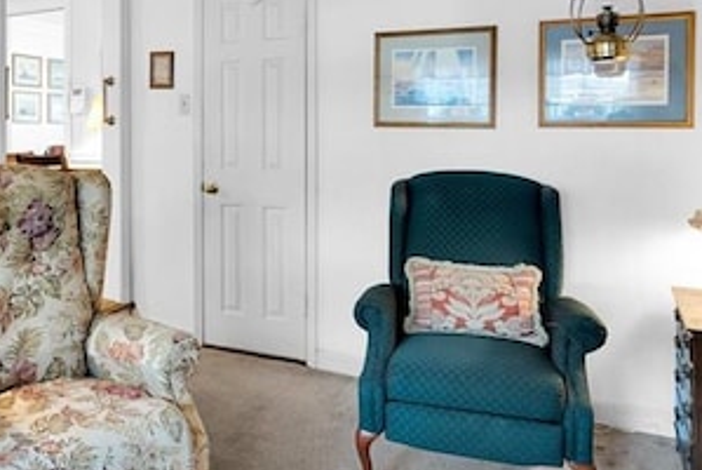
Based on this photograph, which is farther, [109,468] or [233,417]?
[233,417]

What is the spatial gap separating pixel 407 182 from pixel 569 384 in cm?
99

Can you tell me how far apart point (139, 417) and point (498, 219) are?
63.8 inches

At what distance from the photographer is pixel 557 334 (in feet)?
7.42

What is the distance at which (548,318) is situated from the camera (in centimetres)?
245

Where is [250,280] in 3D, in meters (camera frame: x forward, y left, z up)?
(3.59, 0.58, -0.24)

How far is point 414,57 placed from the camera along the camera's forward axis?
3.08 metres

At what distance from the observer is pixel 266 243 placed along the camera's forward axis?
3512 millimetres

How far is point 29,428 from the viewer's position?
61.7 inches

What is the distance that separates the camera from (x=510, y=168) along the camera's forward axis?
3.02 metres

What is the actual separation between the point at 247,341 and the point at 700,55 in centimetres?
254

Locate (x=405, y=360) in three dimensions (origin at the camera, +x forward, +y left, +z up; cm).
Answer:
(227, -16, -40)

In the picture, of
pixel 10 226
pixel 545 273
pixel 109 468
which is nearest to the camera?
pixel 109 468

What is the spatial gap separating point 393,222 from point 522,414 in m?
0.89

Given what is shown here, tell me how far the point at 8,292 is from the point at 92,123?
9.18ft

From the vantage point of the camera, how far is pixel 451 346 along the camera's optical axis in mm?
2336

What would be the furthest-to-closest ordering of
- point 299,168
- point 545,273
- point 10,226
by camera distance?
1. point 299,168
2. point 545,273
3. point 10,226

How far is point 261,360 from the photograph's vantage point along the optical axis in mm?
3575

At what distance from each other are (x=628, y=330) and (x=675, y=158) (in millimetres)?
743

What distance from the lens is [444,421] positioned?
7.33ft

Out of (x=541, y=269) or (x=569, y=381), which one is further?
(x=541, y=269)

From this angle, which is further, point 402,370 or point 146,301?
point 146,301

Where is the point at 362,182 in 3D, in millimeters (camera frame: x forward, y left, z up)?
(3268, -39, 279)
